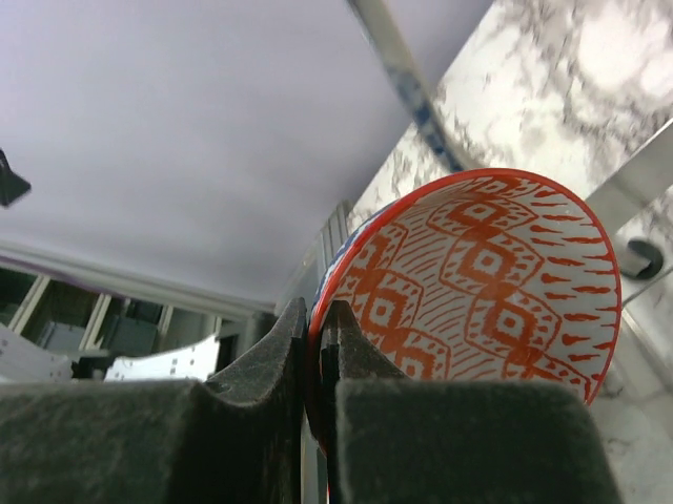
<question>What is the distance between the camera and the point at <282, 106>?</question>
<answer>54.5 cm</answer>
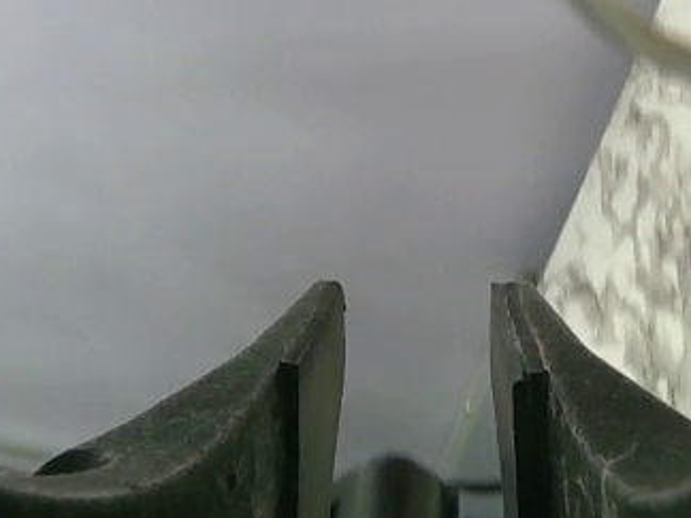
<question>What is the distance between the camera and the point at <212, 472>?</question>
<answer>7.2 cm</answer>
